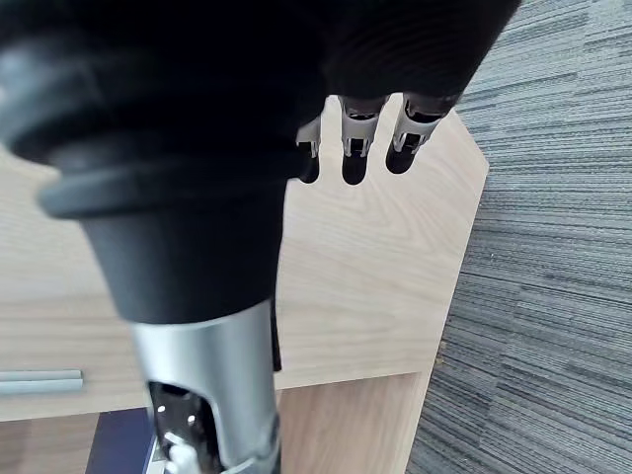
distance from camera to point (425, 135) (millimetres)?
151 millimetres.
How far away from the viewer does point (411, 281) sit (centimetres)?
46.1 centimetres.
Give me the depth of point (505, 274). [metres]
0.577 metres.
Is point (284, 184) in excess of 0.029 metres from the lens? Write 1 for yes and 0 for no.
1
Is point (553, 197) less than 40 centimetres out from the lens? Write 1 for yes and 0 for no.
0
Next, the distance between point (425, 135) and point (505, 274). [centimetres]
54.6 centimetres.
